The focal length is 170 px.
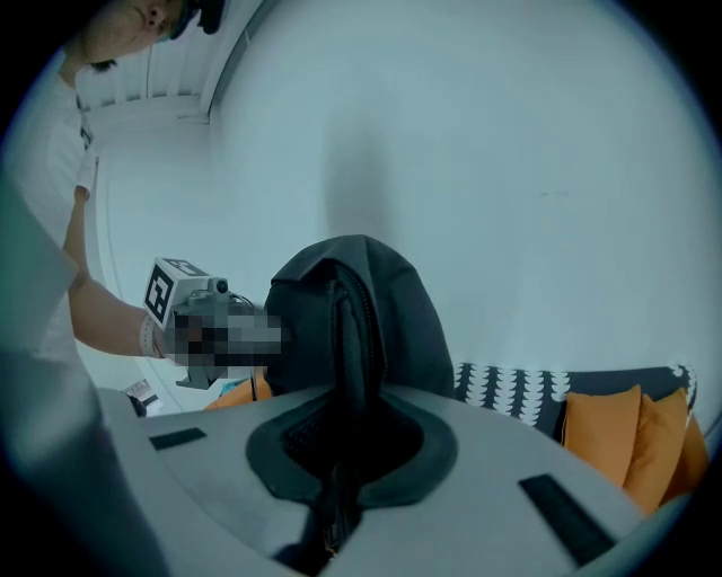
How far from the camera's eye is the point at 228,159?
78.6cm

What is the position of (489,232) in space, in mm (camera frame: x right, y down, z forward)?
(241, -106, 271)

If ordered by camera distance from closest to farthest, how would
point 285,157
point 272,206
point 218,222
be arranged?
point 285,157
point 272,206
point 218,222

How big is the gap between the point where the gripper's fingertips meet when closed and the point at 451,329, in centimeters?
35.9

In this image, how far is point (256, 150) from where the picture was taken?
0.602 meters

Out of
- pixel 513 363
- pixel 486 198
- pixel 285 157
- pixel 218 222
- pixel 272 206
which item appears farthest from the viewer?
pixel 218 222

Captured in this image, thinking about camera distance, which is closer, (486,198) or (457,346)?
(486,198)

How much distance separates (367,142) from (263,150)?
0.571 metres

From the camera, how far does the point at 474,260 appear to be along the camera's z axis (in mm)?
306

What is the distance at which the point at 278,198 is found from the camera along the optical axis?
24.31 inches

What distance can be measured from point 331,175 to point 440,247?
0.369 m

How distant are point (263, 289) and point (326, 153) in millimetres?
803

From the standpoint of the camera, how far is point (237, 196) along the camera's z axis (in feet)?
2.697

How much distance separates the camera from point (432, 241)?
349 mm

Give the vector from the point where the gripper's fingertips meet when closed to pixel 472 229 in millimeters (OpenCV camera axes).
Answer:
(222, -169, 183)

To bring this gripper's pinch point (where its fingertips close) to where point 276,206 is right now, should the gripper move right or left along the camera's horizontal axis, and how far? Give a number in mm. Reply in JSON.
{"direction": "left", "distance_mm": 353}

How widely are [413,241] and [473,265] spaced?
14.0 cm

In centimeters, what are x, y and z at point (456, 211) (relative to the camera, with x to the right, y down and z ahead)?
(18.7, -15.4, 29.6)

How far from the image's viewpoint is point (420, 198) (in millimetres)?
331

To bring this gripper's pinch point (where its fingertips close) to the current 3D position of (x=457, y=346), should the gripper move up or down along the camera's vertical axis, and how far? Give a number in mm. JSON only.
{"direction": "down", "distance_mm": 93}

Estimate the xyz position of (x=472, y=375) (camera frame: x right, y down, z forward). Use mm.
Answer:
(266, 211, 342)

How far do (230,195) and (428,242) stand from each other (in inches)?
49.24

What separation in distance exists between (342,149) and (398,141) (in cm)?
17.0

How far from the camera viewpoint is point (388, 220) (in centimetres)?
39.5

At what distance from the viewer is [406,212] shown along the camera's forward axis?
0.360m

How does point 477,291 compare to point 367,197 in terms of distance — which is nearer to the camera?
point 477,291

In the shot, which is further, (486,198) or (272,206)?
(272,206)
